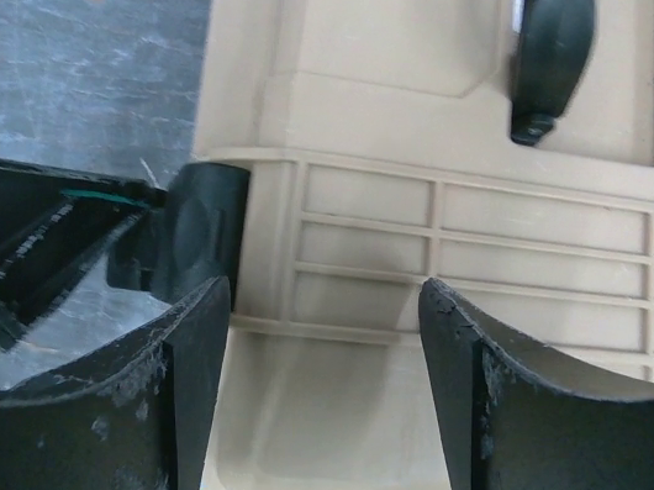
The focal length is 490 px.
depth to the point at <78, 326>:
14 inches.
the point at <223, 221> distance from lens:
7 inches.
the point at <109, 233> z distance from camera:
8 inches.
